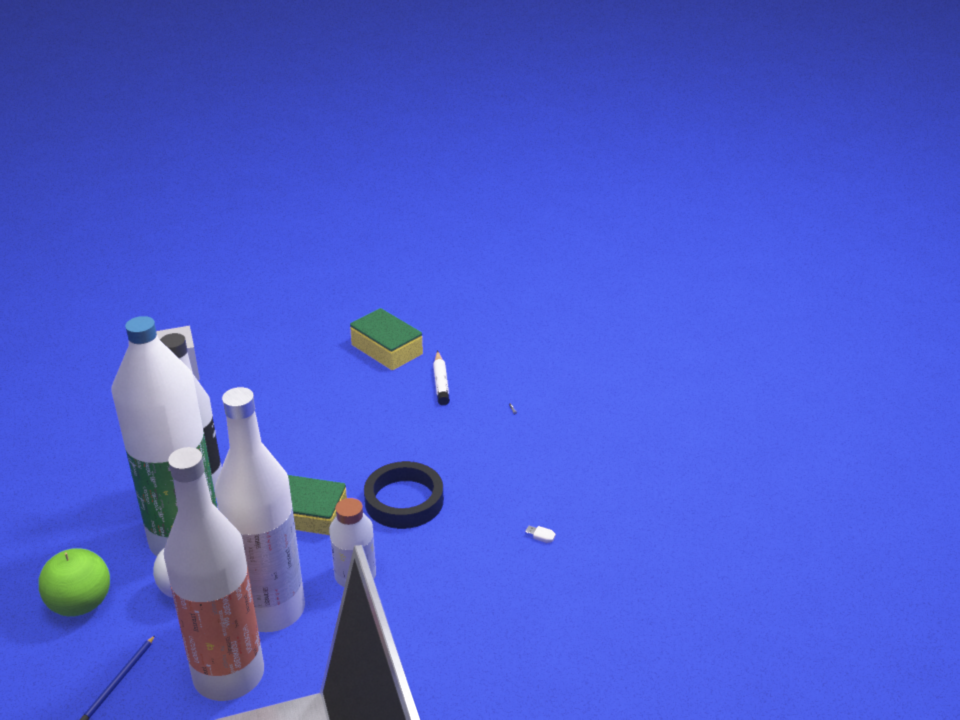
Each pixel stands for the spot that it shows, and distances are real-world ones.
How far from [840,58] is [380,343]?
1.599 metres

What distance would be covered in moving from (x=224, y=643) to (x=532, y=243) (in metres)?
1.025

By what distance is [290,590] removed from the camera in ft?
4.058

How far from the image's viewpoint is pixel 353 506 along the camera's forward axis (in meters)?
1.266

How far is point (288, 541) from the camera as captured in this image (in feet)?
3.944

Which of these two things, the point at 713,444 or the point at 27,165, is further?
the point at 27,165

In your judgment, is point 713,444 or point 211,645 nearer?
point 211,645

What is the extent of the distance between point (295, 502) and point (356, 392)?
0.274m

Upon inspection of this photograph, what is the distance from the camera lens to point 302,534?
1380 mm

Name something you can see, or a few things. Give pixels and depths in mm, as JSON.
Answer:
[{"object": "marker", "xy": [441, 380], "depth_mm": 1608}]

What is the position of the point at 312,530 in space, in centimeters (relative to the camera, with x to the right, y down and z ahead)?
(-20.5, 20.8, 137.7)

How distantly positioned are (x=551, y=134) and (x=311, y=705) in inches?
57.77

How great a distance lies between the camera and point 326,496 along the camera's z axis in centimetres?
138.5

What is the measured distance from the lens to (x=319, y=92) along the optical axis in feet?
8.261

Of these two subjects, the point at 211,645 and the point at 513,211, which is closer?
the point at 211,645

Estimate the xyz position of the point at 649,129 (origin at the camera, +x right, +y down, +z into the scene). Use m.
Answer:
(0.354, -0.481, 2.351)

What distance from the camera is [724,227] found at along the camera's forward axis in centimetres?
200.8

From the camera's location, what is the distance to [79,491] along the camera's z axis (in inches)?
56.87
